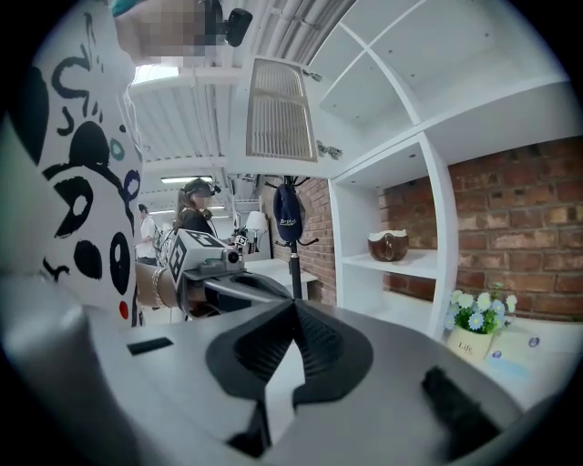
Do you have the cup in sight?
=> yes
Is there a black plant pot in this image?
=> no
